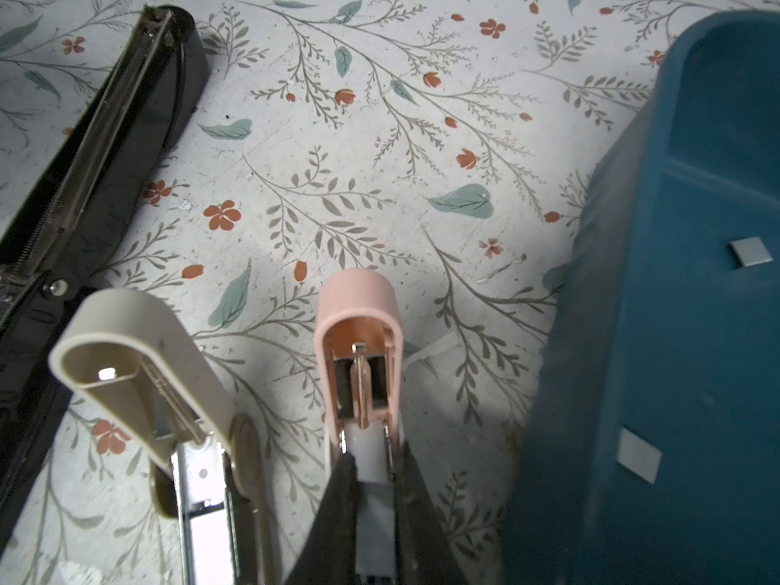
<question>Tool tip moves 3 centimeters along its heading. Still short of the blue tray at x=686, y=355 afterwards? (Y/N)</question>
<answer>Y</answer>
<question>Am I, at my fingertips, closer than 10 centimeters to the cream stapler at x=139, y=355? (Y/N)</question>
<answer>Y</answer>
<question>Figure out whether the blue tray at x=686, y=355 lies left or right of the hand. Reply in plain English.</question>
<answer>Confirmed: right.</answer>
